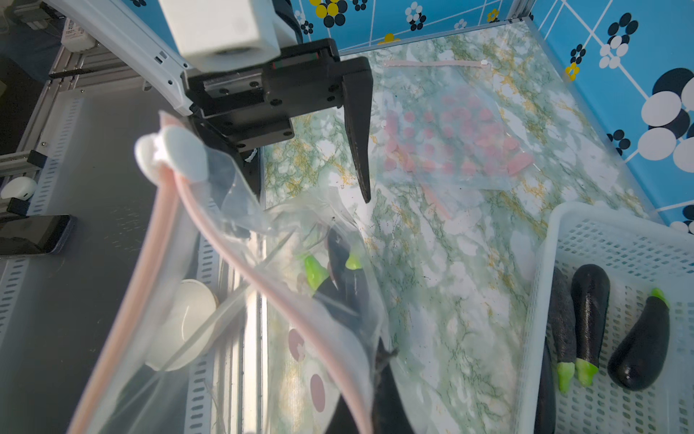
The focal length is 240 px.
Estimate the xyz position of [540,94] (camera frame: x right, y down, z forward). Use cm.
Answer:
(41.2, -25.2, 55.5)

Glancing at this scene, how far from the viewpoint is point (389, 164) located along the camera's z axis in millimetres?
502

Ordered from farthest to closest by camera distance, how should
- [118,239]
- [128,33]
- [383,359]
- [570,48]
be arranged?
[570,48]
[118,239]
[128,33]
[383,359]

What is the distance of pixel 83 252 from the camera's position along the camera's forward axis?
0.469 meters

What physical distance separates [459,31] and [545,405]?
0.758 metres

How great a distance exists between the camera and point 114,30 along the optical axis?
30.4 cm

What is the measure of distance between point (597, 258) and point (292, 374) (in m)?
0.512

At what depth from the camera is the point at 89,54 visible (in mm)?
667

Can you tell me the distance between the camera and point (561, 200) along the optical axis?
0.462m

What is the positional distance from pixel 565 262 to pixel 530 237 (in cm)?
6.2

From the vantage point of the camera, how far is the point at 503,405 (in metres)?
0.353

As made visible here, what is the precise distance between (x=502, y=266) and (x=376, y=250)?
0.721 ft

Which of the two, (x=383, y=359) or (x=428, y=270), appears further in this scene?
(x=428, y=270)

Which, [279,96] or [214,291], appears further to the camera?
[214,291]

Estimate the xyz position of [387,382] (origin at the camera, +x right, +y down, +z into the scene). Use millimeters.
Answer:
(8, 46, 70)

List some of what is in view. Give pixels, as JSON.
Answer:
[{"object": "white slider", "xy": [176, 153]}]

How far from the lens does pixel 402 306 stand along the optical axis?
406 mm

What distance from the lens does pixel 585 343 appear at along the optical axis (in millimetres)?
346
